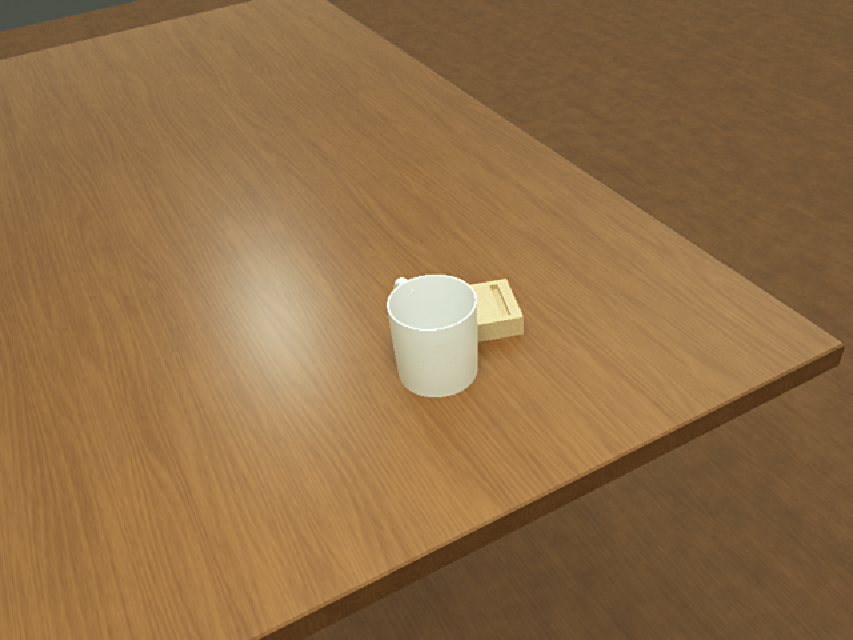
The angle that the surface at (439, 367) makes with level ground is 88 deg.
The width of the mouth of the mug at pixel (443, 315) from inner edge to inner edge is 7.9 cm.
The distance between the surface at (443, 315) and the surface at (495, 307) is 5.9 cm.
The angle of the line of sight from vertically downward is 51 deg.
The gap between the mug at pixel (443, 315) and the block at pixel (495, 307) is 1.2 cm.
